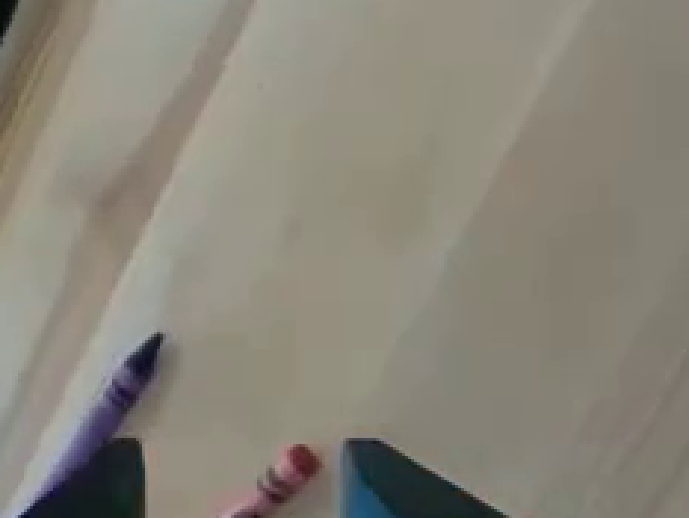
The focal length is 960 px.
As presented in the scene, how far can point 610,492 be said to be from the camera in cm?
21.5

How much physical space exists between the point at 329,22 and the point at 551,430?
120 millimetres

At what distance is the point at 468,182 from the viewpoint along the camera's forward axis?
9.43 inches

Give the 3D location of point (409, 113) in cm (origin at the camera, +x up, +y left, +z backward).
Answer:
(3.6, -1.5, -24.9)

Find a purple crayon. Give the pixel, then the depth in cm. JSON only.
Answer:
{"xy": [116, 392], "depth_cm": 27.5}

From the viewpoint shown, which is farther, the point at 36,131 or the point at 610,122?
the point at 36,131

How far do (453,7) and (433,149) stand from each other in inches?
1.39

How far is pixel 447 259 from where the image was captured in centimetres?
23.9

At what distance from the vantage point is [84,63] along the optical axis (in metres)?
0.30

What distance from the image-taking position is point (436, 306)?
23.8 cm

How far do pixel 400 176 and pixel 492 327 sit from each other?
0.04 meters

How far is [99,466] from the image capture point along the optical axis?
9.1cm

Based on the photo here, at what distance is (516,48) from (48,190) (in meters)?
0.15

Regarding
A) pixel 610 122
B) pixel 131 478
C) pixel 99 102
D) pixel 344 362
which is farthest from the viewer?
pixel 99 102

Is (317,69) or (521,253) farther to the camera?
(317,69)

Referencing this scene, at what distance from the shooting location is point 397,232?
0.806ft

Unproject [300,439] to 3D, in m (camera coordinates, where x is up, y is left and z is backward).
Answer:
(-0.047, 0.012, -0.250)

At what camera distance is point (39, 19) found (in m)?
0.32
